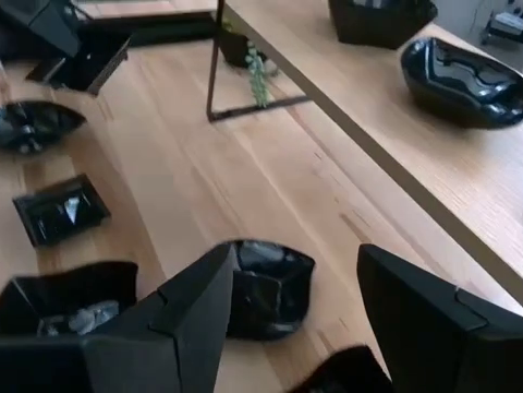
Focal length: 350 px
In a straight line, how far is the wavy-rimmed plate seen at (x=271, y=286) from the fingertips? Measure in inches. Reply in plain English.
Around 6.6 in, I'd say.

